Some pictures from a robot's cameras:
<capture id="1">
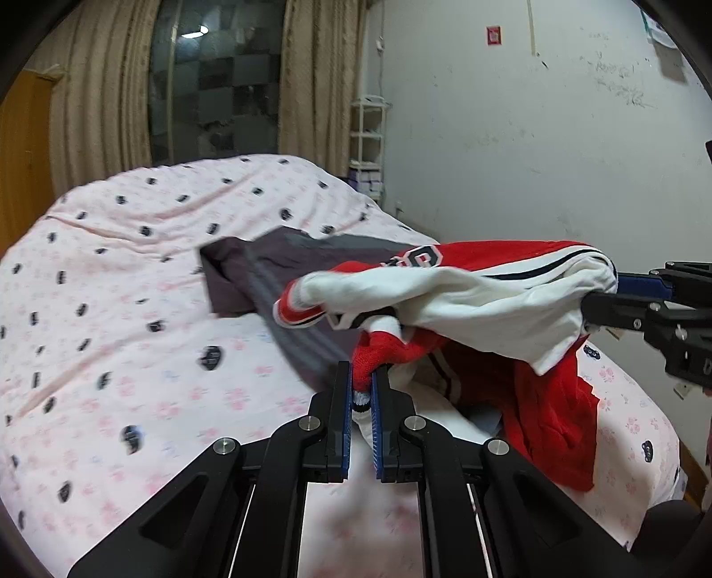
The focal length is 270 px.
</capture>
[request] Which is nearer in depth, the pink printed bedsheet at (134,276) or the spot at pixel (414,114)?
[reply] The pink printed bedsheet at (134,276).
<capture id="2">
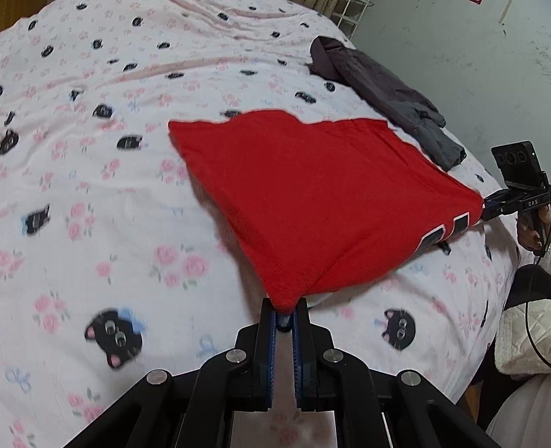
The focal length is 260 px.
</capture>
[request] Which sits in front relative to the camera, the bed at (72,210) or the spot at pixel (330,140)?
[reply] The bed at (72,210).
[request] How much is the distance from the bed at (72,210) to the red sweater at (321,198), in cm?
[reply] 18.2 cm.
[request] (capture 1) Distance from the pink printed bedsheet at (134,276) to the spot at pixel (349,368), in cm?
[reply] 60.1 cm.
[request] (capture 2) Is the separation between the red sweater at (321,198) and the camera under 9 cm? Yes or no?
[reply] No.
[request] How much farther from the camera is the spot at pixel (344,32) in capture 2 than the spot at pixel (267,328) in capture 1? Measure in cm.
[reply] 133.5 cm.
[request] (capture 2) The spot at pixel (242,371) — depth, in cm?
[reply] 6.9 cm.
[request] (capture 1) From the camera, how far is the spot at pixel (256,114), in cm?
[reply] 148.1 cm.
